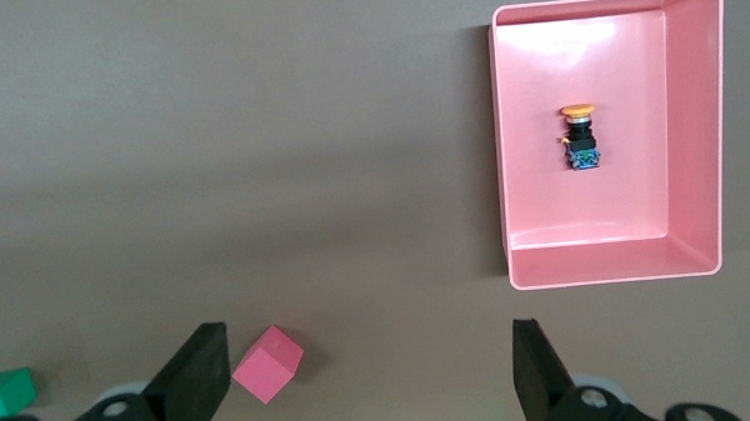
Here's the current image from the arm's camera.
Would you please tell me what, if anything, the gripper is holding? It isn't holding anything.
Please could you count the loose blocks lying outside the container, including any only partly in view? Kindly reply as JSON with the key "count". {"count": 2}
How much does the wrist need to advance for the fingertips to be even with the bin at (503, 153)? 15.0 in.
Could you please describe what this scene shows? The view looks down on a plain grey surface, with a pink rectangular bin at the upper right holding a small toy figure with a yellow top. A pink block lies near the bottom, and part of a green block shows at the lower left. Two black gripper fingers reach in from the bottom edge.
